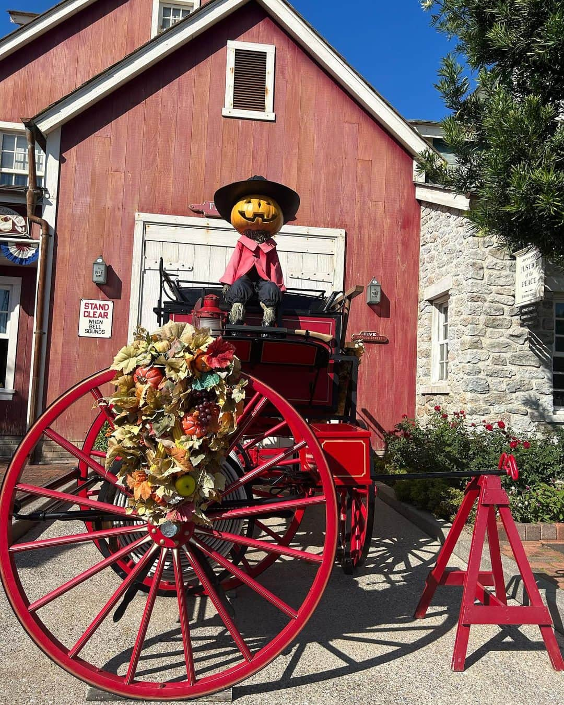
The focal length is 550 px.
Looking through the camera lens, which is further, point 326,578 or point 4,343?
point 4,343

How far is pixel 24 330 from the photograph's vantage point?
8.42 meters

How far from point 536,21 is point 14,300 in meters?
7.54

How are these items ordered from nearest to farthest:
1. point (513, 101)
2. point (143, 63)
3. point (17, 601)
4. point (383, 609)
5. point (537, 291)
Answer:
point (17, 601)
point (383, 609)
point (513, 101)
point (537, 291)
point (143, 63)

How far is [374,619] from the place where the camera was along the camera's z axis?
10.3 feet

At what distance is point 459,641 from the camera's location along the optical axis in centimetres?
259

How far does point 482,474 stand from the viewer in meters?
2.88

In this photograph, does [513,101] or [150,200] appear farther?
[150,200]

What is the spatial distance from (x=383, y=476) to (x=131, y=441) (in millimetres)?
1404

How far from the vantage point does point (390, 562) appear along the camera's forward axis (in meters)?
4.10

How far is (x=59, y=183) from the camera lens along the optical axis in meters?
7.65

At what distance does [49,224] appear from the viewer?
7559 mm

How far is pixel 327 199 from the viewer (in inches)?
316

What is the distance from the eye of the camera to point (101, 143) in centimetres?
779

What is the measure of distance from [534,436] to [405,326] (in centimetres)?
248

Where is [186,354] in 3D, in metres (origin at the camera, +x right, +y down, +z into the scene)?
(-0.37, 0.01, 2.15)

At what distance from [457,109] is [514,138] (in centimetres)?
127

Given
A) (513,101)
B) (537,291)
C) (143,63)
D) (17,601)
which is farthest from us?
(143,63)

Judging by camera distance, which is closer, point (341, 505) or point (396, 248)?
point (341, 505)

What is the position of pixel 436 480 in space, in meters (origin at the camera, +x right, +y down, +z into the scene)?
(1.51, 1.25, 5.38)

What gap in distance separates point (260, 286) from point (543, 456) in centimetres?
324

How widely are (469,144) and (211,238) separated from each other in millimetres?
3749

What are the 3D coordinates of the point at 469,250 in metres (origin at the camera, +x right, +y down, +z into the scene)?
(2.20, -1.20, 6.48)
